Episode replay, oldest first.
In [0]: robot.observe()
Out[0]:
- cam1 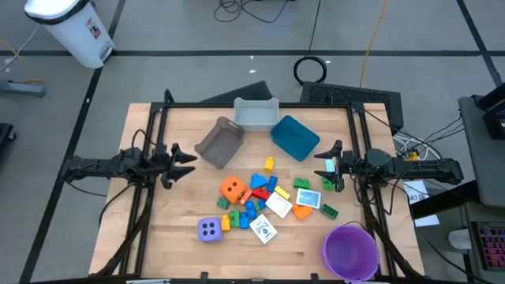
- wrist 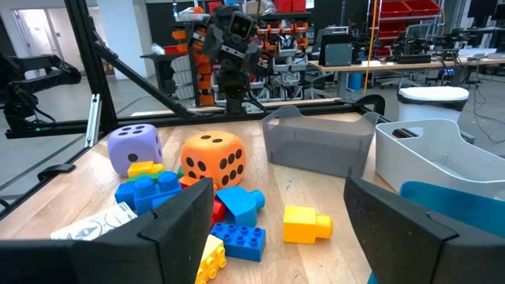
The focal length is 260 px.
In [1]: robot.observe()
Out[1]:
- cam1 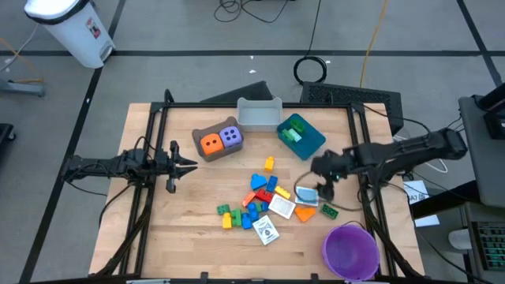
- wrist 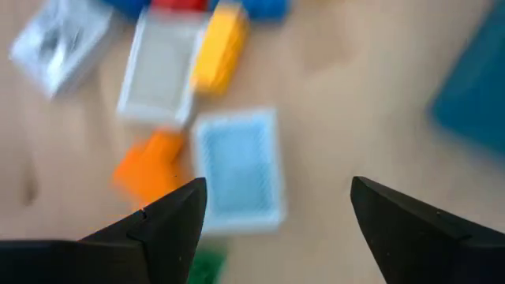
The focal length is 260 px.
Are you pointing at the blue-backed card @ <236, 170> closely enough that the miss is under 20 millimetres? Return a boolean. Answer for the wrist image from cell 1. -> False
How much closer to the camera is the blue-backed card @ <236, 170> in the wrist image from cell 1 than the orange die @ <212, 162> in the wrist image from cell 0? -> 173 millimetres.
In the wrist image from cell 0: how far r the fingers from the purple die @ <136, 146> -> 405 millimetres.
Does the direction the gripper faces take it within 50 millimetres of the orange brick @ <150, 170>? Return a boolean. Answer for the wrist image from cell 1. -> False
